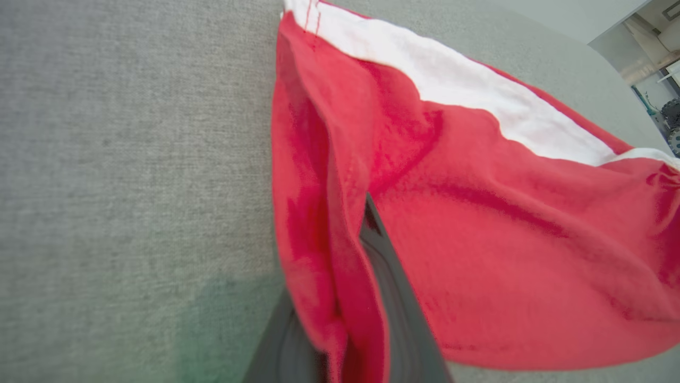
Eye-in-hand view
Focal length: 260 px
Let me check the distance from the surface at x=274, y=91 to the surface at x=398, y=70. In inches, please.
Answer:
2.6
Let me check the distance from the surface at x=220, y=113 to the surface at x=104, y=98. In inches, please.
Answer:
1.6
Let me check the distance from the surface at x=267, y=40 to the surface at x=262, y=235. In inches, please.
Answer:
3.8
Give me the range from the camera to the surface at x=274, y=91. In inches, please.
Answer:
4.5
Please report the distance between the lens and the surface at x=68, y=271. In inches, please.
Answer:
2.8
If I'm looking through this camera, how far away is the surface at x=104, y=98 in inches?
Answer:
3.5
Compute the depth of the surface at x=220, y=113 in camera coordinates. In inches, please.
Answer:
4.1
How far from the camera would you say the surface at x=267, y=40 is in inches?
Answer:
5.0
